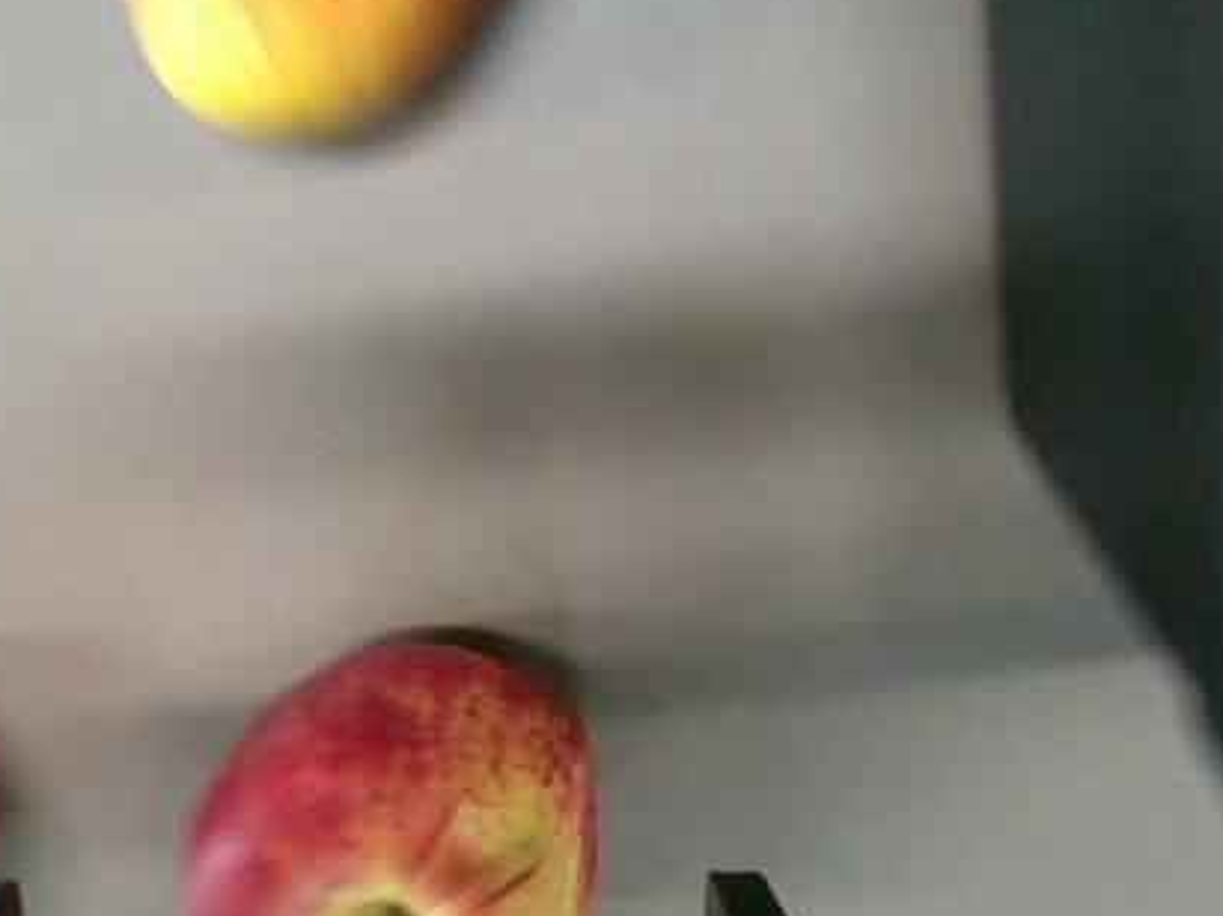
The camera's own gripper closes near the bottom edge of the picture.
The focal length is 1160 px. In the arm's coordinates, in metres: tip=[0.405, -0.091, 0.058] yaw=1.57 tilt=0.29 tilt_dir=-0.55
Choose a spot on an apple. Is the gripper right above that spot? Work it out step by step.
Apple: at (391, 855)
Spot straight below the gripper: (387, 849)
Error right in the picture ≈ 0.000 m
Error up in the picture ≈ -0.001 m
Picture right, in the arm's axes = (cos(yaw), sin(yaw)) = (cos(1.57), sin(1.57)) = (0.001, 1.000)
Picture up, in the arm's axes = (-sin(yaw), cos(yaw)) = (-1.000, 0.001)
Move = error right × picture right + error up × picture up = 0.000 × (0.001, 1.000) + (-0.001) × (-1.000, 0.001) = (0.001, 0.000) m
Goal = tip + move = (0.405, -0.091) + (0.001, 0.000) = (0.406, -0.091) m
Distance to move = √(0.001² + 0.000²) = 0.001 m
Lined up (within 0.02 m)? 0.001 < 0.02, so yes
